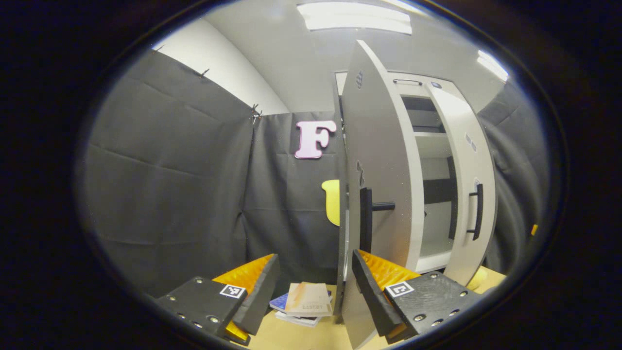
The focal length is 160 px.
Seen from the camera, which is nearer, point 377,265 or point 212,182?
point 377,265

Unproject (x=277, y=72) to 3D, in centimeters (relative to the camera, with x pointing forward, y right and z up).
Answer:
(200.4, -56.5, 199.4)

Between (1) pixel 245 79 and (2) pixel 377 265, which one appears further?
(1) pixel 245 79

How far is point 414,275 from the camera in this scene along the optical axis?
71 millimetres

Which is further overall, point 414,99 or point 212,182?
point 212,182

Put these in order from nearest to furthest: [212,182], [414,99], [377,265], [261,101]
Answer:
[377,265]
[414,99]
[212,182]
[261,101]

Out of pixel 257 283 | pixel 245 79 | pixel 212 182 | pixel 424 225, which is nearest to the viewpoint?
pixel 257 283

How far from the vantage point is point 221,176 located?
83.4 centimetres

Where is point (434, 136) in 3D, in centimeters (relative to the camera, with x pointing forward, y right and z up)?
(36.8, 39.5, 14.8)

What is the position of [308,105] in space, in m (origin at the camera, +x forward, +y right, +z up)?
(3.052, -0.056, 1.782)

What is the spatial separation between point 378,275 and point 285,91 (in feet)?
10.585

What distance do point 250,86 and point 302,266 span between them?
2.352m

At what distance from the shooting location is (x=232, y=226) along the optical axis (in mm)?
819

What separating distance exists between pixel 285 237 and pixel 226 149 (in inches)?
29.40

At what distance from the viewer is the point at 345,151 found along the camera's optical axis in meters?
0.417

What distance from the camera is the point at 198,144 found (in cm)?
69.5

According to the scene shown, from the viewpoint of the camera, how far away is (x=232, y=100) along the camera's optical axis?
0.988 metres

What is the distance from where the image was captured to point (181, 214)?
526 mm

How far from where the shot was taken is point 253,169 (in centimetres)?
105.7

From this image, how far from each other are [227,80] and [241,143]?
99.9 centimetres

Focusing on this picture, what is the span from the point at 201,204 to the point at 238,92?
150.7 centimetres

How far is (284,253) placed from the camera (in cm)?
87.1

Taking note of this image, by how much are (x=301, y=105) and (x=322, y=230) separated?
10.107ft
